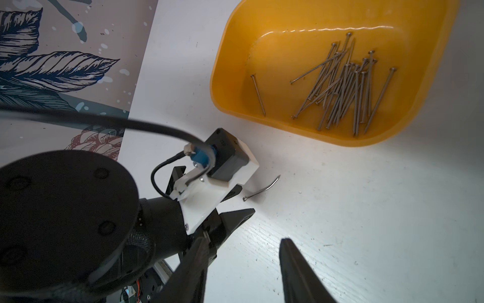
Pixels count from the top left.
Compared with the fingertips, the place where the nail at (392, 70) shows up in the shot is higher.
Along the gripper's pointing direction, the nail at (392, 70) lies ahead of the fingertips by 0.152 m.
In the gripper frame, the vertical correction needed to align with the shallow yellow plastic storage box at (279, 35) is 0.120 m up.
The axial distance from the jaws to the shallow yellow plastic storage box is 0.262 m.
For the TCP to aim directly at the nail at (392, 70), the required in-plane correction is 0.171 m to the right and 0.077 m up.
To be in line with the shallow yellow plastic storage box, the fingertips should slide 0.058 m to the right.
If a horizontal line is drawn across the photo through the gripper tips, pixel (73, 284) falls below it.
